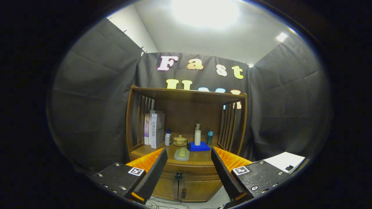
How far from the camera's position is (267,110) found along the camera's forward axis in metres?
0.806

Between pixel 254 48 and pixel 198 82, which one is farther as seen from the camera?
pixel 254 48

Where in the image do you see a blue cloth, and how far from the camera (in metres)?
(199, 147), 0.563 metres

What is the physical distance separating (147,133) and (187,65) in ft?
4.014

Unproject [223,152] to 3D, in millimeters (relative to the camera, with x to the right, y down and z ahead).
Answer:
(51, 76, 119)

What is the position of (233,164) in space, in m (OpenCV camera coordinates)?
(0.053, 0.075, 0.084)

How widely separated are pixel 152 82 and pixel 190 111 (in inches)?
31.10

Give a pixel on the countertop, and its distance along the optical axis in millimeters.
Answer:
(145,151), 452 millimeters

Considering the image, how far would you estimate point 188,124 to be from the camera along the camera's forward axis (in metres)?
0.715

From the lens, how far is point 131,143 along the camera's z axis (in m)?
0.398

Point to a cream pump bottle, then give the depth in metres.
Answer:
[197,135], 0.624 metres

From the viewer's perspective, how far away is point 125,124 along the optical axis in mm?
898

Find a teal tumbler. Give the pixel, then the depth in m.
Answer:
[209, 137], 0.610 m

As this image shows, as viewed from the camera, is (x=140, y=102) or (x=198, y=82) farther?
(x=198, y=82)

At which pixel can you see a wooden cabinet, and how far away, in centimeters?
(186, 116), 72.2 centimeters

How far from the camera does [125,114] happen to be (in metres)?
0.918

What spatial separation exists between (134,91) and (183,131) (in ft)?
1.573

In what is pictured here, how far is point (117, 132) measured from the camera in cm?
79.0

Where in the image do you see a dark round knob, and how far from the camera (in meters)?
(178,175), 0.348 meters

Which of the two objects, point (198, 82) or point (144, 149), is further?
point (198, 82)

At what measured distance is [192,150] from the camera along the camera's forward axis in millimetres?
532

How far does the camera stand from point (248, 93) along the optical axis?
115.1cm

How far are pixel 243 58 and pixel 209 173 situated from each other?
308.4 centimetres
